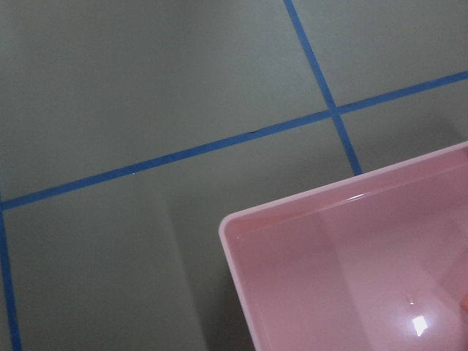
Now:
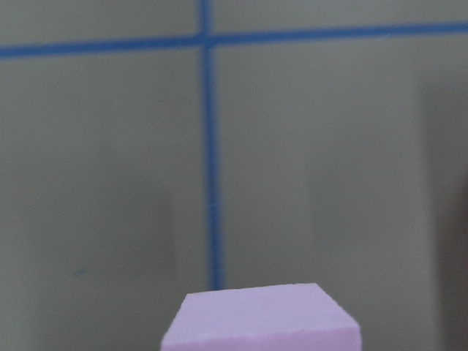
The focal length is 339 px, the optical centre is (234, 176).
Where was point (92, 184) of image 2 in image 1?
out of view
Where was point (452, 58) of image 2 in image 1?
[213, 162]
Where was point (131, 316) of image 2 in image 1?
out of view
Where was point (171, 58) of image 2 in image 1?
out of view
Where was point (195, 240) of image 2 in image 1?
out of view
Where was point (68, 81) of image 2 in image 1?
out of view
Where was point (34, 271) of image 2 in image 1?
out of view
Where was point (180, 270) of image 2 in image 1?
out of view
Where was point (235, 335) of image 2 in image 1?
out of view
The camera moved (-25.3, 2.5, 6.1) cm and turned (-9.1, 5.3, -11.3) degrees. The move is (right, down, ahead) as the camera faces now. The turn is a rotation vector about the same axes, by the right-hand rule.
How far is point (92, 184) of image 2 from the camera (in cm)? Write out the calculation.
In image 1: out of view, so can't triangulate
Depth by eye: about 28.1 cm
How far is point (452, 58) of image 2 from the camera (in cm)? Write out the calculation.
In image 1: (213, 162)
Lens distortion: small
With the camera's turn undone = (213, 162) rotated by (9.1, -5.3, 11.3) degrees = (189, 100)
Parallax in x = 189 - 452 = -263 px
Pixels from centre = 189 - 234 = -45 px
Depth = (focal length * move right - pixels from centre * move ahead) / parallax = (339 * (-25.3) - (-45) * 6.1) / (-263) = (-8576.7 - (-274.5)) / (-263) = -8302.2 / (-263) = 31.6 cm
